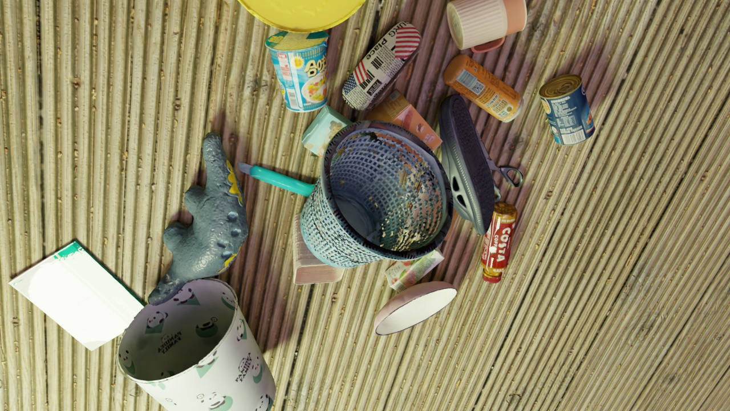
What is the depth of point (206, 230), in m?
0.889
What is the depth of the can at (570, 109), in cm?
96.5
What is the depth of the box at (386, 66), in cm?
85.5
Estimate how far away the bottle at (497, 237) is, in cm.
109.1
